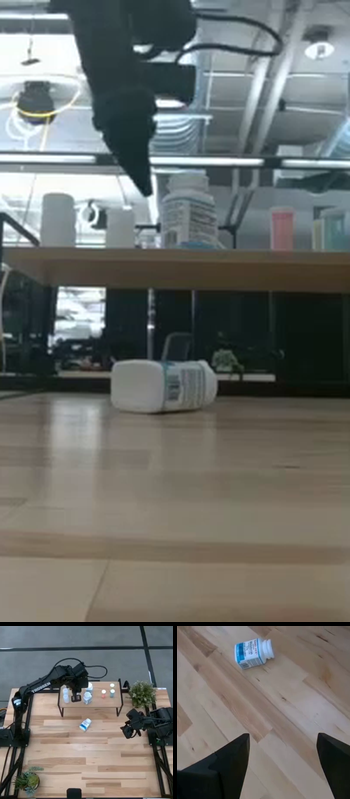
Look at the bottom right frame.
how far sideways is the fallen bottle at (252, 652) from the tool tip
left: 0.049m
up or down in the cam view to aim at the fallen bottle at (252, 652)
up
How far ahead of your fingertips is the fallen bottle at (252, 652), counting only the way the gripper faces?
~0.259m
